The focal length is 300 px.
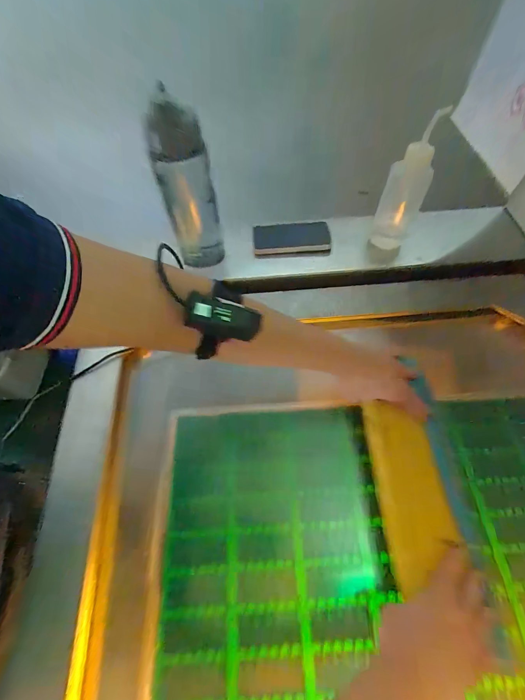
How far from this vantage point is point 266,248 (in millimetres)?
634

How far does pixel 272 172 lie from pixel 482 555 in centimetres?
81.8

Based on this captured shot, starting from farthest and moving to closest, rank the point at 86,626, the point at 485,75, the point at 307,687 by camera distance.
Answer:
1. the point at 485,75
2. the point at 86,626
3. the point at 307,687

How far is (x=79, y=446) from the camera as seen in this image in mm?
449

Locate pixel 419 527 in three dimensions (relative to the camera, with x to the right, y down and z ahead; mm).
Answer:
(205, 233, 370)

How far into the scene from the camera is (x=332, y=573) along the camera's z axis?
0.37 meters

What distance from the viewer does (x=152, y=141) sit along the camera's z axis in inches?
17.77

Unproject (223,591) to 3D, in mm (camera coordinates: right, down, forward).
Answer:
(-51, 316, 369)

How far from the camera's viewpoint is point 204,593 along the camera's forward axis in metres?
0.37

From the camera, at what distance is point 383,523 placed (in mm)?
390

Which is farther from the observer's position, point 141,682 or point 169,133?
point 169,133

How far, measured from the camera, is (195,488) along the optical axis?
0.45 m

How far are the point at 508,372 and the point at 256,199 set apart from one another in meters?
0.77

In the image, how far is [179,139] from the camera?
42.7 cm

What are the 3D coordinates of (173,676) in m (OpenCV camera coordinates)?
(-0.103, 0.379, 0.322)

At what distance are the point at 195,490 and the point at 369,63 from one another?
562mm

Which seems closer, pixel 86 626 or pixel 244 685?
pixel 244 685

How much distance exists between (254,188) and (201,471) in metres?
0.74

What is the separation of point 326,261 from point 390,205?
15.4 centimetres

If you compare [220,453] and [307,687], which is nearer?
[307,687]

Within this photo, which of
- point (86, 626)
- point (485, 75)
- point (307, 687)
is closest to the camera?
point (307, 687)

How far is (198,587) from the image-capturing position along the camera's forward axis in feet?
1.22

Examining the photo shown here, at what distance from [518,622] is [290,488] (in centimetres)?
32.0
